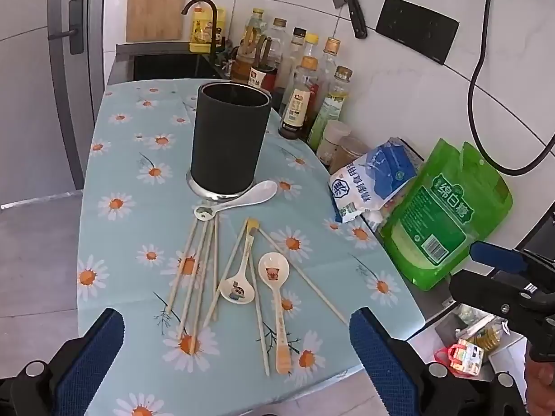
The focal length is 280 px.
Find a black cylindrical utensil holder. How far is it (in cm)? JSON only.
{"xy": [230, 141], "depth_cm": 36.8}
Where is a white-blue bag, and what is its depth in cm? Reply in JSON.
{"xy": [372, 183], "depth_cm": 44.7}
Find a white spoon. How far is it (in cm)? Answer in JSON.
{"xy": [238, 201], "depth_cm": 44.1}
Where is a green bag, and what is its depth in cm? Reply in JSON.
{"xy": [444, 228], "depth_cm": 33.7}
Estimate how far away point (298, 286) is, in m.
0.362
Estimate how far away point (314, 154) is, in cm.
58.9
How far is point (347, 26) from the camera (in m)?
0.465
